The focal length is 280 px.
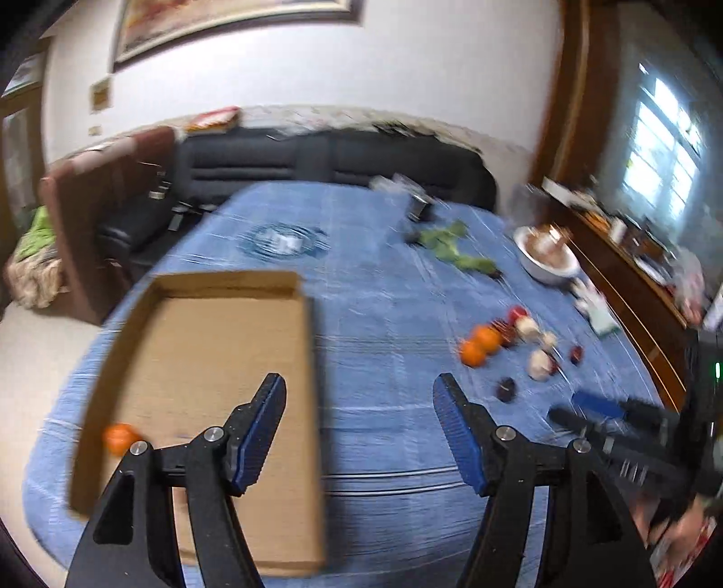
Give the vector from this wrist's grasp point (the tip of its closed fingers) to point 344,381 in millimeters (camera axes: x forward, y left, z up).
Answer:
(134, 15, -40)

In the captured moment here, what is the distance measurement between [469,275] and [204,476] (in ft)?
1.497

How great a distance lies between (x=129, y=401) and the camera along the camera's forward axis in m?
0.190

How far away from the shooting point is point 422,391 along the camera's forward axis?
0.267m

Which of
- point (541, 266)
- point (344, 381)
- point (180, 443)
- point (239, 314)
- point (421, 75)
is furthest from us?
point (421, 75)

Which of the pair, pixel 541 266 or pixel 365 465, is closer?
pixel 365 465

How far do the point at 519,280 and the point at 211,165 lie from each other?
154.6 centimetres

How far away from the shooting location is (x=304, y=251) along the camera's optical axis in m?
0.442

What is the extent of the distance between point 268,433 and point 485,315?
34.9cm

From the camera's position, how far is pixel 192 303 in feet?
1.014

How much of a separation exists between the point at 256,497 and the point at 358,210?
571 mm

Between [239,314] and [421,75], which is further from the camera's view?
[421,75]

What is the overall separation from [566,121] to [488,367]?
1.522 metres

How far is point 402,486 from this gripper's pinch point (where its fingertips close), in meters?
0.131

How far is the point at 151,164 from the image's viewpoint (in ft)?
3.700

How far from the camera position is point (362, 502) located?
0.574ft

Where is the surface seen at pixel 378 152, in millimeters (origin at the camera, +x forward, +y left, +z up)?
(1241, -94, 759)

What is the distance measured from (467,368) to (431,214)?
404 millimetres

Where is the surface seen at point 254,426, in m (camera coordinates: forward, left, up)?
(0.084, 0.036, -0.042)

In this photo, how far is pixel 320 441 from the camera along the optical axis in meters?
0.212

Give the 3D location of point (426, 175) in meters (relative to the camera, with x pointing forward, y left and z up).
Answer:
(1.282, -0.338, 0.659)

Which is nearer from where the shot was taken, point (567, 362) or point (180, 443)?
point (180, 443)

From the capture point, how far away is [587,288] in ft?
1.491

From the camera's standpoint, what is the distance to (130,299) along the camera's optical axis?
29.3 centimetres

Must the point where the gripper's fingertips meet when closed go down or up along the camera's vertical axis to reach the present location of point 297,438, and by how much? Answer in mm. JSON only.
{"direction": "down", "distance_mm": 77}

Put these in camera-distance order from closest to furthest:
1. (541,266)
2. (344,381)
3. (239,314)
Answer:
(344,381)
(239,314)
(541,266)

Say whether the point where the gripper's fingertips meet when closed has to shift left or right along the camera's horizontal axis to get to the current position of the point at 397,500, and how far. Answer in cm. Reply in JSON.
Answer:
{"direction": "right", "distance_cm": 3.0}
